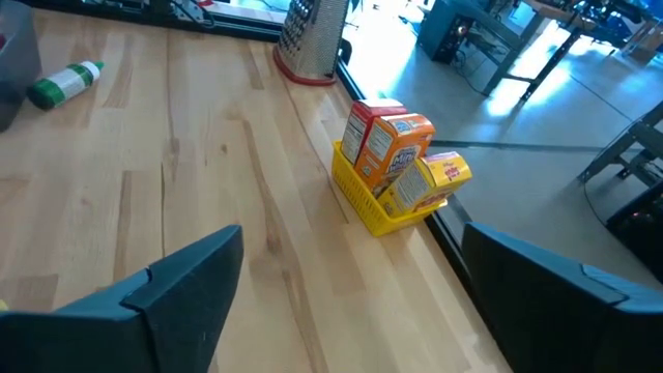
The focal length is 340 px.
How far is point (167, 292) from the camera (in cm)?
6.5
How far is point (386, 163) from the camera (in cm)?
42.1
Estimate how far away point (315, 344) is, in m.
0.34
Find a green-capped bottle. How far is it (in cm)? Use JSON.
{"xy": [63, 84], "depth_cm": 45.0}
